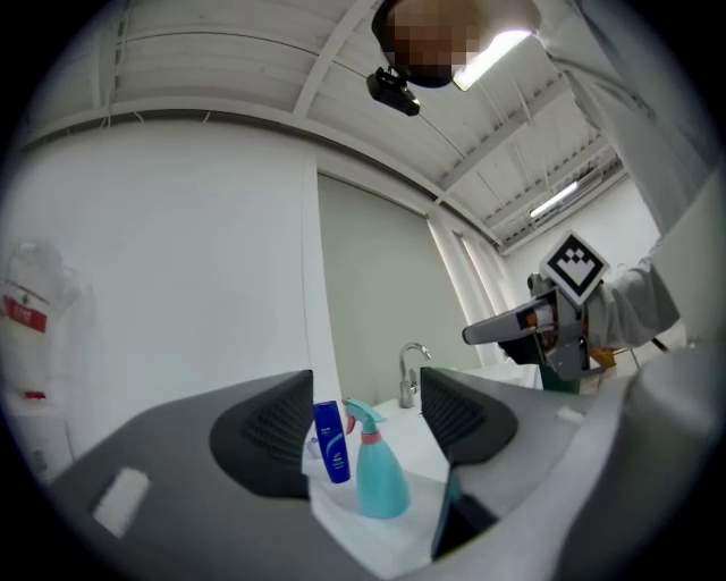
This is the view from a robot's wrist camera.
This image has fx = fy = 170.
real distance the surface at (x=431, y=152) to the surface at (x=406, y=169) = 0.42 metres
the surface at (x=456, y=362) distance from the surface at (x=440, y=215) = 1.70 metres
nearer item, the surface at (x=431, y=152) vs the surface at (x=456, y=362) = the surface at (x=456, y=362)
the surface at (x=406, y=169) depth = 1.55 metres
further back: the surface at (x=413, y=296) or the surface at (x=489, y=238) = the surface at (x=489, y=238)
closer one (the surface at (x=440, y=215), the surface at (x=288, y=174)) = the surface at (x=288, y=174)
